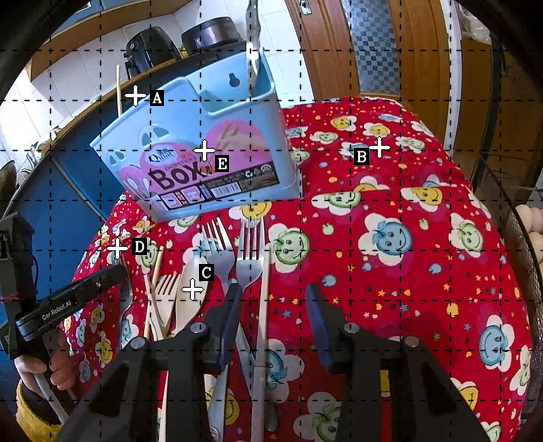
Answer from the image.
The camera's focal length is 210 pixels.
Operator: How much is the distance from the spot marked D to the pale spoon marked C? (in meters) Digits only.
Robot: 0.156
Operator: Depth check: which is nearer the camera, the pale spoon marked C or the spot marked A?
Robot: pale spoon marked C
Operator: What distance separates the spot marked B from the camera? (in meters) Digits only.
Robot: 0.207
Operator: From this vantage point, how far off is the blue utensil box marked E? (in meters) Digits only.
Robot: 0.146
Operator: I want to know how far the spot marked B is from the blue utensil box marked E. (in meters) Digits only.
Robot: 0.194
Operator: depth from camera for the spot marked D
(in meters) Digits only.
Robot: 0.219
